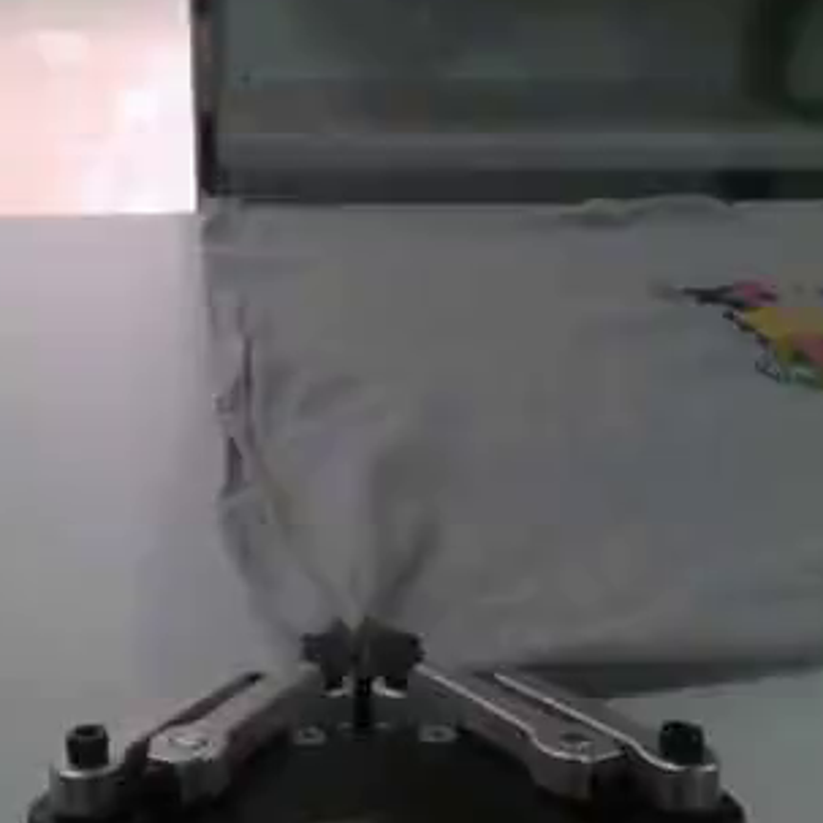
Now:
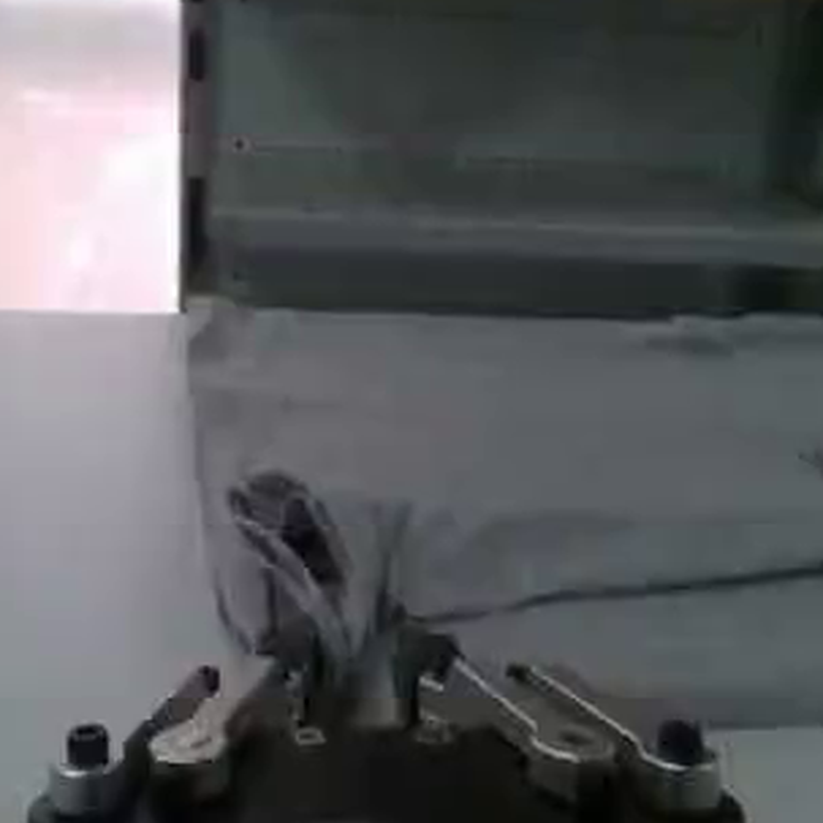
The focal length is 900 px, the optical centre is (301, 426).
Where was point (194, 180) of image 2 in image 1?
[204, 110]
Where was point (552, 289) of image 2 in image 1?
[542, 200]
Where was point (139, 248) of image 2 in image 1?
[160, 179]
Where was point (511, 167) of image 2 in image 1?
[500, 86]
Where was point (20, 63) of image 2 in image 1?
[42, 10]
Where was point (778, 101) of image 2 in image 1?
[753, 12]
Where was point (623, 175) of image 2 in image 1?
[605, 89]
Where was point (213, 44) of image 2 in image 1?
out of view
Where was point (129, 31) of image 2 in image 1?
out of view
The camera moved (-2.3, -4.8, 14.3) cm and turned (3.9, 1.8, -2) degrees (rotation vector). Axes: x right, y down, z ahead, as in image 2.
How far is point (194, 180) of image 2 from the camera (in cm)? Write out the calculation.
Match in image 1: (204, 110)
Lens distortion: small
With the camera's turn undone = (204, 110) rotated by (-3.9, -1.8, 2) degrees = (188, 173)
Parallax in y = 173 - 180 = -7 px, too small to triangulate
Depth ~ 88.6 cm
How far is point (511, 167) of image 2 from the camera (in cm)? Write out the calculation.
Match in image 1: (500, 86)
Lens distortion: small
With the camera's turn undone = (500, 86) rotated by (-3.9, -1.8, 2) degrees = (477, 163)
Parallax in x = 477 - 511 = -34 px
Pixels from centre = 477 - 301 = 176 px
Depth = (focal length * move right - pixels from centre * move ahead) / parallax = (900 * (-2.3) - 176 * 14.3) / (-34) = (-2070 - 2516.8) / (-34) = -4586.8 / (-34) = 134.9 cm
